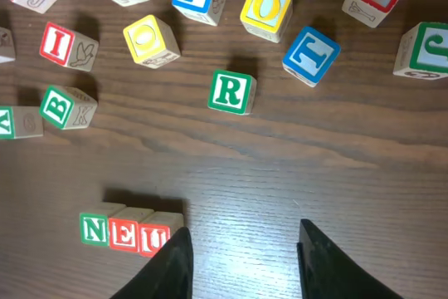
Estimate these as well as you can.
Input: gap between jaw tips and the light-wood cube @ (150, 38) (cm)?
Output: About 18.1 centimeters
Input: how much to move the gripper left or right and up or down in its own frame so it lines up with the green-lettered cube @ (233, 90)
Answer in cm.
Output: 0.4 centimeters to the left, 2.7 centimeters up
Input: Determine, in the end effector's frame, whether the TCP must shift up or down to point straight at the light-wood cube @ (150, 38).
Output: Up
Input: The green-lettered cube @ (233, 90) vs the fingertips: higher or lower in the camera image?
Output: Higher
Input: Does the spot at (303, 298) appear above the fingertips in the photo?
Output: No
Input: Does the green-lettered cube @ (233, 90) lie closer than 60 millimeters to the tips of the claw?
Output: No
